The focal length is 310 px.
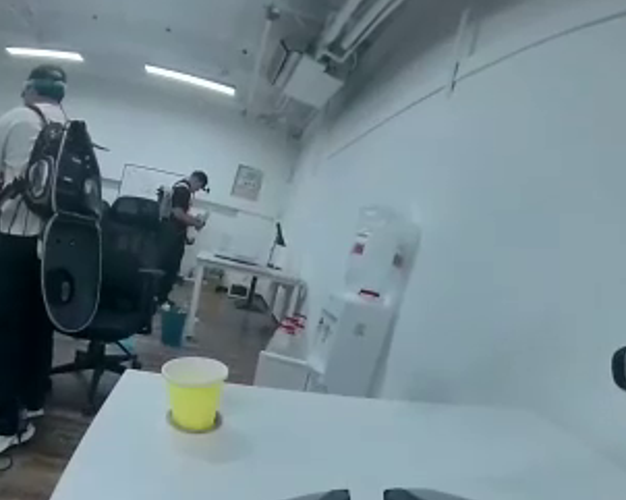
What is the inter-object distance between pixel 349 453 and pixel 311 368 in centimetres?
123.3

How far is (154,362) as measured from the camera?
2.095 meters

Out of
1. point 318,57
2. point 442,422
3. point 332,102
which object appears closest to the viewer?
point 442,422

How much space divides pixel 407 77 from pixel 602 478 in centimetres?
258.1

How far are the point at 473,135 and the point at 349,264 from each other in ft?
2.768

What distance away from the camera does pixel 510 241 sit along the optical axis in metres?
0.959

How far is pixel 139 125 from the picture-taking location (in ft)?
15.593

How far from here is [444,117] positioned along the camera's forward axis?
63.53 inches

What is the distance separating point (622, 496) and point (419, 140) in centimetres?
186.7

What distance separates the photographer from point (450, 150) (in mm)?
1475

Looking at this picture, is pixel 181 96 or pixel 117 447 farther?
pixel 181 96

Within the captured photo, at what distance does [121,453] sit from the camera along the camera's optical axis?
0.802 feet

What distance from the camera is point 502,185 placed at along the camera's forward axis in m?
1.078

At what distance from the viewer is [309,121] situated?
523.9 cm

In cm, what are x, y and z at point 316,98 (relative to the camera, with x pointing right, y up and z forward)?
(0.4, 180.6, 376.9)

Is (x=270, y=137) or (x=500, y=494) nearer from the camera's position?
(x=500, y=494)

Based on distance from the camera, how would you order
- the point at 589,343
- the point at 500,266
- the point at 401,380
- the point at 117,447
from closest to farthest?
the point at 117,447
the point at 589,343
the point at 500,266
the point at 401,380

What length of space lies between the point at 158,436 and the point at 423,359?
111.0 cm

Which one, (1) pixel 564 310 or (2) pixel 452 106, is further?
(2) pixel 452 106

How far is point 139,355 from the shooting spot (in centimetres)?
213.0

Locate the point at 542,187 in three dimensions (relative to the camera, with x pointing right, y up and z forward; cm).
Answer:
(74.0, 25.0, 90.3)

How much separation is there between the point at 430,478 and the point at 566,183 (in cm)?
97.8

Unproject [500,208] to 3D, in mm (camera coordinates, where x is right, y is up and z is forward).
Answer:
(675, 184, 1054)
